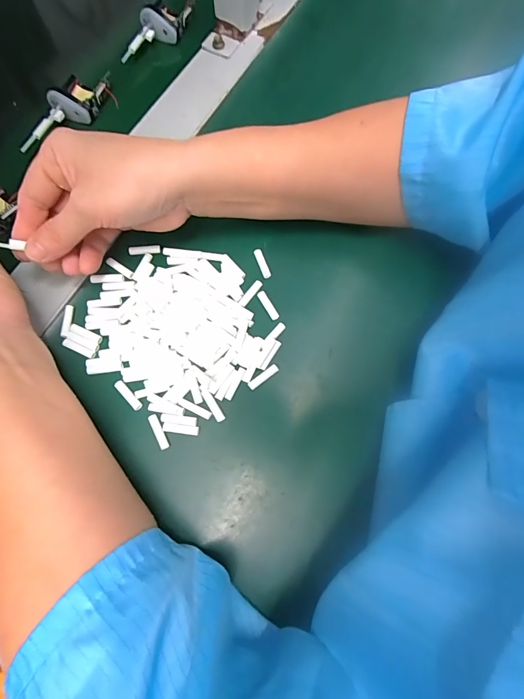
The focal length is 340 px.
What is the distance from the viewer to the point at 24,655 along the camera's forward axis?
0.425ft

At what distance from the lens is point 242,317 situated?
23.9 centimetres

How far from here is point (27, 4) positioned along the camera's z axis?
0.589m

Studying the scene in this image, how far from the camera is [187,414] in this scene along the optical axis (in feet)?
0.731

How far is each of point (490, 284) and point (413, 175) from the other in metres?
0.080

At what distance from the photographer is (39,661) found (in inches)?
4.98

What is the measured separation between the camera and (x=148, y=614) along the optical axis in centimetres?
14.0

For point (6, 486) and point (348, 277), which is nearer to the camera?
point (6, 486)

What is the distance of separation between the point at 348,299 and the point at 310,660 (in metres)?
0.206

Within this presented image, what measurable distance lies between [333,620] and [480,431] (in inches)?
4.03

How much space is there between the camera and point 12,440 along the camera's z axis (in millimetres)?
161

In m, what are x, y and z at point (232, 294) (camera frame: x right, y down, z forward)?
(-0.021, -0.039, 0.246)

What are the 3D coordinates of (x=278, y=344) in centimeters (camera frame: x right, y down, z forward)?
(1.1, -0.4, 23.5)

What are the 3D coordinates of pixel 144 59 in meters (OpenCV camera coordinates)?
(-0.113, -0.280, 0.332)

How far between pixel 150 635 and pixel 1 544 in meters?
0.075

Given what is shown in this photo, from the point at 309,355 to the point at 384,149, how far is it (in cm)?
13.5

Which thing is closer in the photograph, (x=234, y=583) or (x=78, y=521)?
(x=78, y=521)

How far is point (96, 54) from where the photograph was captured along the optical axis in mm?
999

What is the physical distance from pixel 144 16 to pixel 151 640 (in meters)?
0.473

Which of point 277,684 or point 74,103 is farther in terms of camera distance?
point 74,103

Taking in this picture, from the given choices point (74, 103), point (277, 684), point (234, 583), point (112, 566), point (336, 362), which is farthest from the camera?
point (74, 103)

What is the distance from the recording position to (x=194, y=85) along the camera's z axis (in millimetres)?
306

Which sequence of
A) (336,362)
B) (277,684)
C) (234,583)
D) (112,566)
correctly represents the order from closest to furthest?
(277,684) < (112,566) < (234,583) < (336,362)
